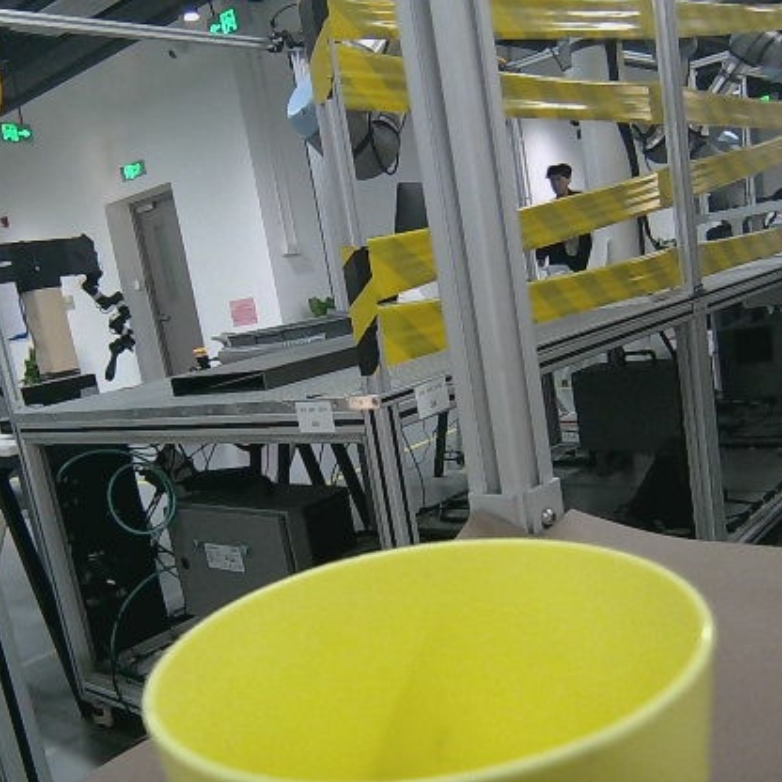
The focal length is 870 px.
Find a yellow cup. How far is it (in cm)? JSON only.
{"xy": [467, 720], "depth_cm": 15.6}
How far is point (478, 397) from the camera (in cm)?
39.4
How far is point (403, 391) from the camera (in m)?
1.31
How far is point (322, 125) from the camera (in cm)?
124.8
